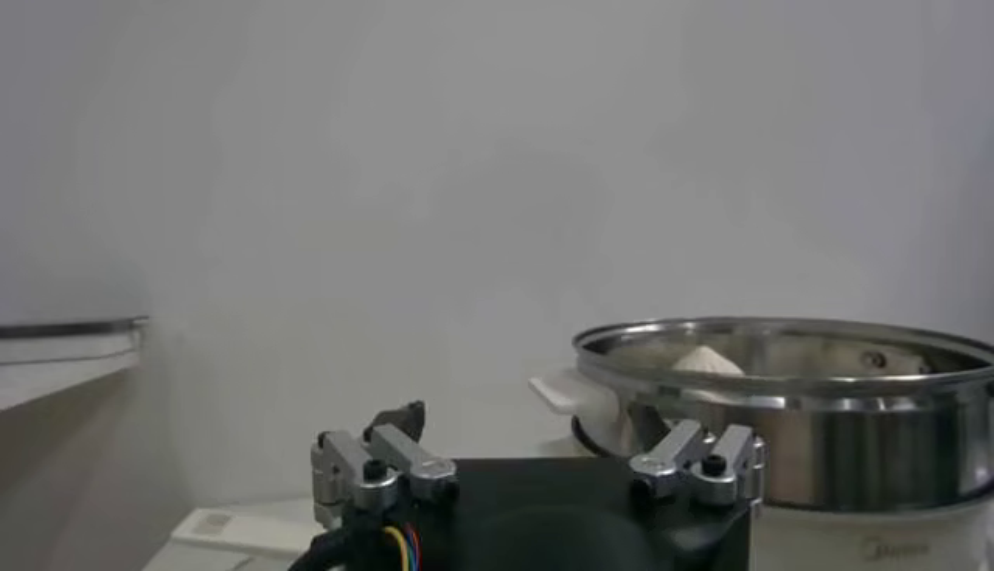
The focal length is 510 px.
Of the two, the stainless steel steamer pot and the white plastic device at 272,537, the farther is the white plastic device.
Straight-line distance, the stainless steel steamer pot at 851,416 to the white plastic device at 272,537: 42.0 centimeters.
